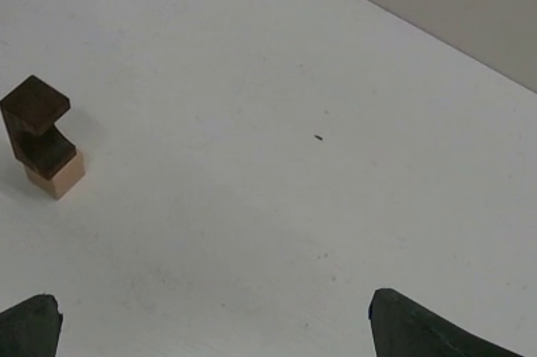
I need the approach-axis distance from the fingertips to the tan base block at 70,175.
19.8 cm
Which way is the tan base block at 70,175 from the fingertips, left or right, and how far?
left by 10.9 cm
